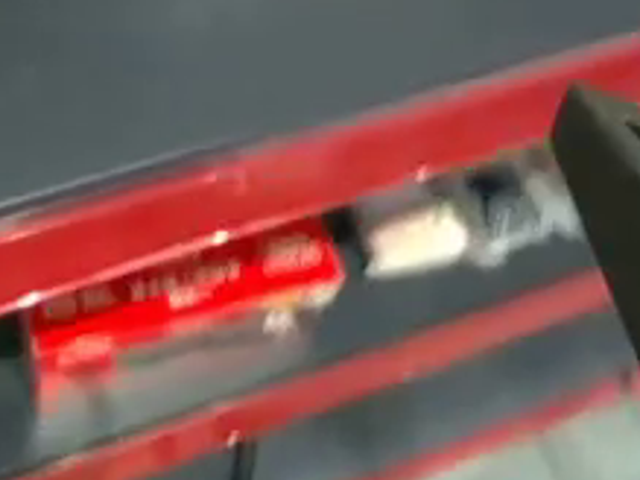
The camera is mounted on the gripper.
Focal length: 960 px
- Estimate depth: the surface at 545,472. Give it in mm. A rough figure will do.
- roughly 1481 mm
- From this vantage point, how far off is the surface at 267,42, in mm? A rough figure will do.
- roughly 458 mm
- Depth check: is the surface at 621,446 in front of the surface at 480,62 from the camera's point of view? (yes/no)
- no
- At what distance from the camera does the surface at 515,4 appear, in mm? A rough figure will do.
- roughly 504 mm
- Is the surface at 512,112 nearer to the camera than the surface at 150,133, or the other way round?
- the surface at 150,133
